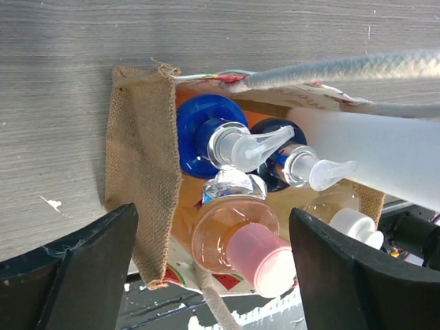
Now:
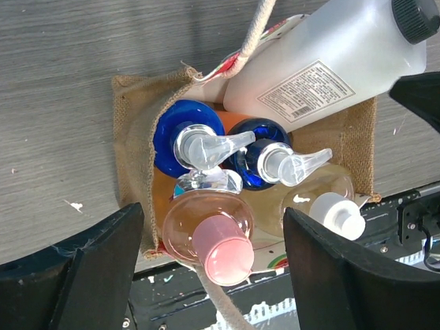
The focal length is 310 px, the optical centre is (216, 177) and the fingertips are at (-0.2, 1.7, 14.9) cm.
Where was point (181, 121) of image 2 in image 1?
[209, 118]
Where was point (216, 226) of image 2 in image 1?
[255, 235]
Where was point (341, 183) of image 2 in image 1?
[349, 200]
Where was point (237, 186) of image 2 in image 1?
[263, 192]
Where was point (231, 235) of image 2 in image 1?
[277, 245]
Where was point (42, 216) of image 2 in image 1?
[12, 213]
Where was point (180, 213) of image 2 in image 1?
[214, 220]
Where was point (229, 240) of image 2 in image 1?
[280, 250]
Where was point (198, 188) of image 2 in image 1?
[235, 193]
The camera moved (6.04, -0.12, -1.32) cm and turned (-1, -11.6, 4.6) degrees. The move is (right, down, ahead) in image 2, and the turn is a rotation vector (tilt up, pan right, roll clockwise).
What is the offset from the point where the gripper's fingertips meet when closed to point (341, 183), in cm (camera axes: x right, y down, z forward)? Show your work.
Same point in image 1: (349, 200)
Lens distortion: small
With the camera's turn undone = (349, 200) rotated by (1, 11.6, -4.6) degrees = (433, 182)
Shift in x = 433 - 341 = 92 px
Pixels from centre = 433 - 216 = 217 px
Depth = (focal length * move right - pixels from centre * move ahead) / shift = (310 * 6.04 - 217 * (-1.32)) / 92 = (1872.4 - (-286.44)) / 92 = 2158.84 / 92 = 23.5 cm
Right of the camera = (x - centre x) * depth / focal length = (341 - 216) * 23.5 / 310 = 9.5 cm
Down from the camera = (y - centre y) * depth / focal length = (183 - 177) * 23.5 / 310 = 0.5 cm
From the fingertips = (right, down, depth) - fingertips = (9.5, 0.5, 23.5) - (-0.2, 1.7, 14.9) = (9.7, -1.2, 8.6) cm
Between the fingers? no
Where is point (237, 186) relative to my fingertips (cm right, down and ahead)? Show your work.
Same point in image 1: (263, 192)
Lens distortion: small
With the camera's turn undone = (263, 192) rotated by (1, 11.6, -4.6) degrees = (331, 181)
Shift in x = 331 - 237 = 94 px
Pixels from centre = 331 - 216 = 115 px
Depth = (focal length * move right - pixels from centre * move ahead) / shift = (310 * 6.04 - 115 * (-1.32)) / 94 = (1872.4 - (-151.8)) / 94 = 2024.2 / 94 = 21.5 cm
Right of the camera = (x - centre x) * depth / focal length = (237 - 216) * 21.5 / 310 = 1.5 cm
Down from the camera = (y - centre y) * depth / focal length = (186 - 177) * 21.5 / 310 = 0.6 cm
From the fingertips = (right, down, depth) - fingertips = (1.5, 0.6, 21.5) - (-0.2, 1.7, 14.9) = (1.7, -1.1, 6.6) cm
Between the fingers? no
